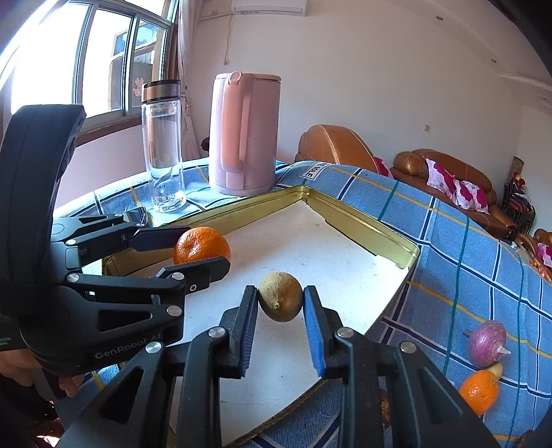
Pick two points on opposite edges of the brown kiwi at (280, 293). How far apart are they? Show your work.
Physical size ≈ 2.9 cm
Endpoints: (278, 271), (283, 322)
Size in the image = √((283 − 278)² + (322 − 271)²) = 51 px
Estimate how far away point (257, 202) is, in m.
0.268
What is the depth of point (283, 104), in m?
1.981
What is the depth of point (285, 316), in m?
0.109
